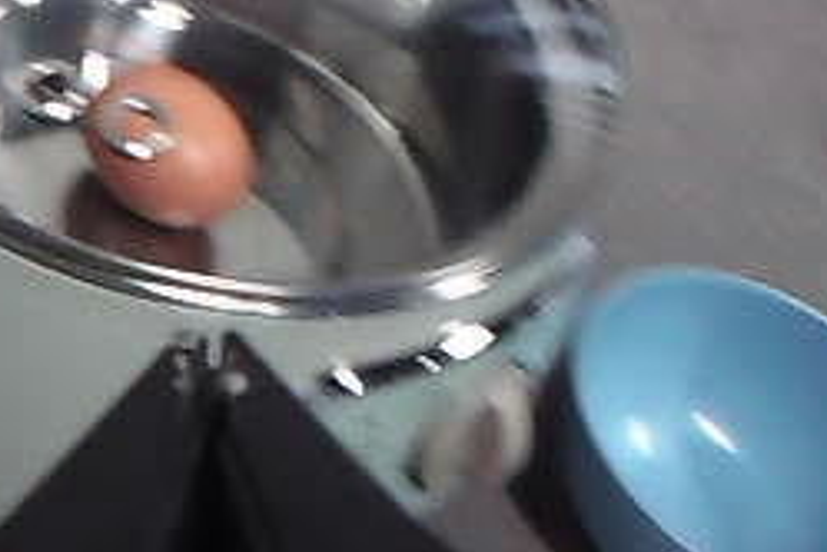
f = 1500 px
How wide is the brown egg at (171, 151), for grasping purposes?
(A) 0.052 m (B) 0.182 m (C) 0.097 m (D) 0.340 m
(A)
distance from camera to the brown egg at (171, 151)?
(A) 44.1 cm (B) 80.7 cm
(A)
